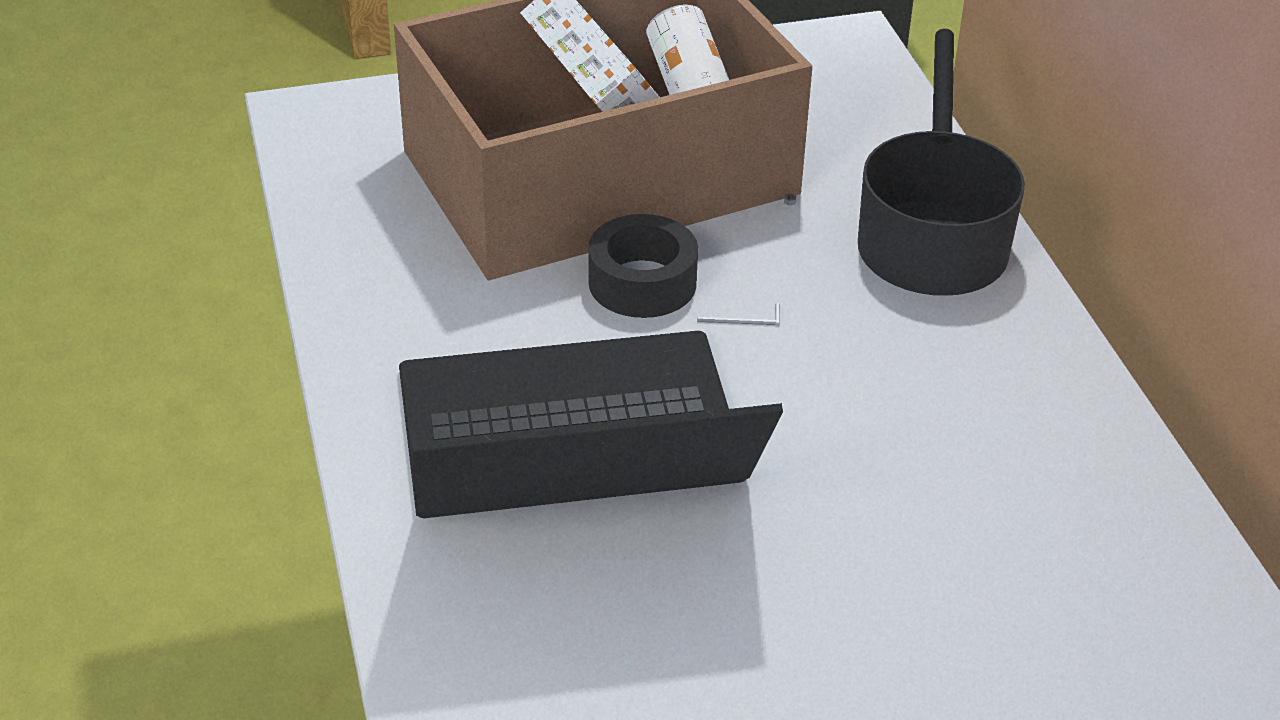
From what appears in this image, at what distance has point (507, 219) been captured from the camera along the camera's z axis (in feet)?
6.383

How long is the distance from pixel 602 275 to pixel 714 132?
0.676 ft

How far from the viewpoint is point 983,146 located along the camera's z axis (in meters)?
2.030

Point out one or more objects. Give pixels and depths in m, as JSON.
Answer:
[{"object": "hex key", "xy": [745, 321], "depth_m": 1.938}, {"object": "pot", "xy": [939, 193], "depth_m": 2.090}]

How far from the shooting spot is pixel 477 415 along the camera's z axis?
1.812 meters

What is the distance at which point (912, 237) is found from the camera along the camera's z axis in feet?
6.358

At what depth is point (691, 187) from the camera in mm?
2031

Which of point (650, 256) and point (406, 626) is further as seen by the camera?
point (650, 256)

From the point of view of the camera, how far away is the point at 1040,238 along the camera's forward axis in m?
2.339

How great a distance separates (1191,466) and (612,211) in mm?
651

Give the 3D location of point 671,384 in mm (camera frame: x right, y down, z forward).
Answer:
(31, 24, 1851)

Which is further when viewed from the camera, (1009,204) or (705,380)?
(1009,204)

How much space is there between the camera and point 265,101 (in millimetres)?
2233

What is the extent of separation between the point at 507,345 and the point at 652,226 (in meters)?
0.209

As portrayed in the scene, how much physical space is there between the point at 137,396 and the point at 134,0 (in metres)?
1.246

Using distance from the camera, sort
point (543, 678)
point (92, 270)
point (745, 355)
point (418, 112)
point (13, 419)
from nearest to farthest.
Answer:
point (543, 678) < point (745, 355) < point (418, 112) < point (13, 419) < point (92, 270)

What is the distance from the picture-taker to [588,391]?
6.041ft

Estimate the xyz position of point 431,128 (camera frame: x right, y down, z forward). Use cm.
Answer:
(-22.6, -25.1, 202.4)
